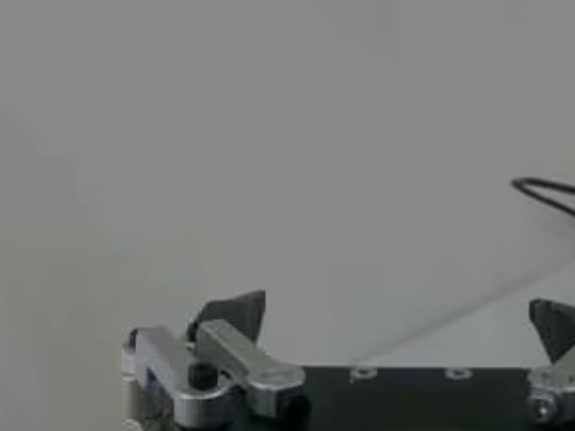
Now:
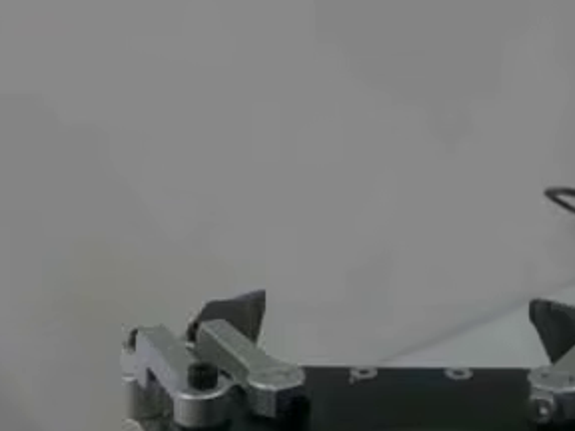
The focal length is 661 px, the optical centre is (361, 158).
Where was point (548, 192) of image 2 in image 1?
[514, 183]
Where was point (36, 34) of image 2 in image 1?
out of view
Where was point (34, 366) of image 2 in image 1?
out of view
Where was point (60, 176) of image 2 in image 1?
[11, 184]
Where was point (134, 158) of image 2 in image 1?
[88, 163]
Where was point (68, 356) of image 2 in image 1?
[27, 369]
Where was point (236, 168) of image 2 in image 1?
[194, 169]
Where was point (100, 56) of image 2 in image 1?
[48, 59]
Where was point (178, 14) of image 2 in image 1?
[128, 13]
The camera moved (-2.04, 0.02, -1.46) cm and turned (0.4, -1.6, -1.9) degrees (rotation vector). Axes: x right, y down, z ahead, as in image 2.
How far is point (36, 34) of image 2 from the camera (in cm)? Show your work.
Same point in image 1: out of view, so can't triangulate
Depth ≈ 62.6 cm
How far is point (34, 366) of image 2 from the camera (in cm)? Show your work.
Same point in image 1: out of view, so can't triangulate
Depth ≈ 65.7 cm
